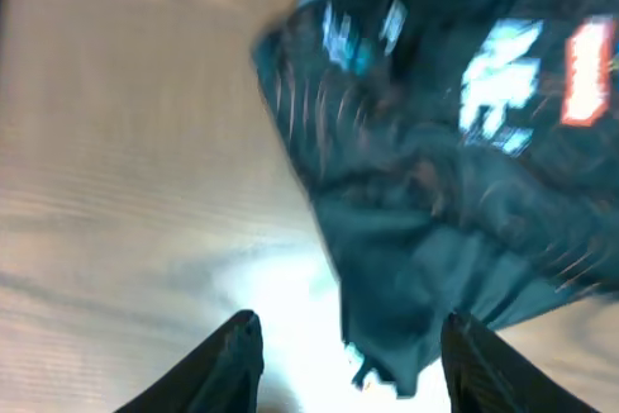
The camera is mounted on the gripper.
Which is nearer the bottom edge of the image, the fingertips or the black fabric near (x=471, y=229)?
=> The fingertips.
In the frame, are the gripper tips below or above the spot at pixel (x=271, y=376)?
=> Above.
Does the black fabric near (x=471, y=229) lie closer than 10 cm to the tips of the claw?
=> Nope.
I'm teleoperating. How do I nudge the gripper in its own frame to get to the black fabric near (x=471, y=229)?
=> Right by 9.0 cm, down by 9.4 cm, forward by 19.2 cm.
